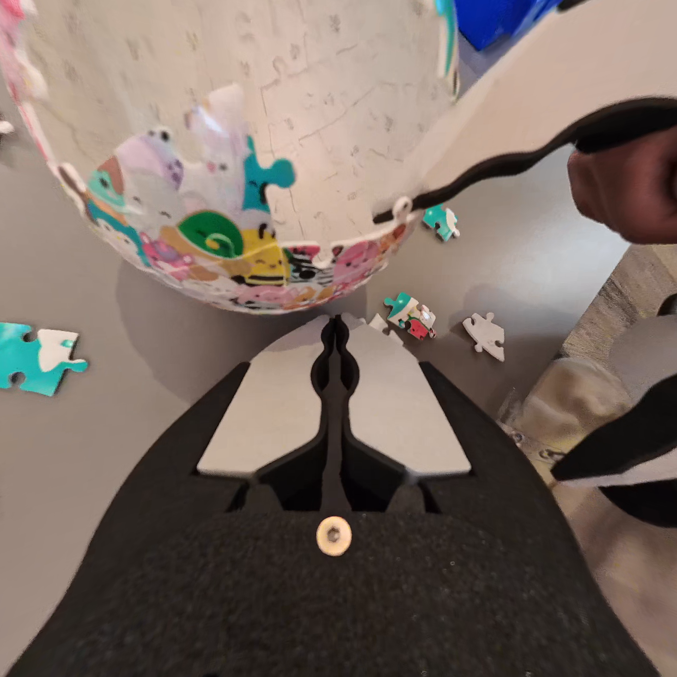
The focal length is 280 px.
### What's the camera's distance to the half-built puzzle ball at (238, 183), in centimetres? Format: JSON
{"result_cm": 5.5}

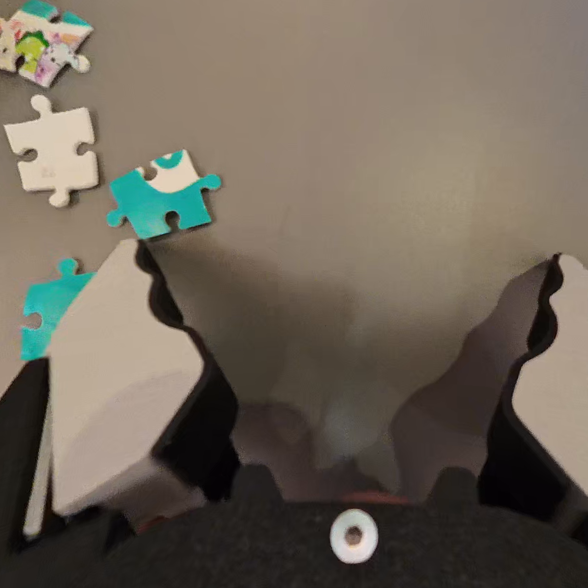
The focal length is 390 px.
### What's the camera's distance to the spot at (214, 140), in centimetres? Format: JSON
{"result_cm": 14.3}

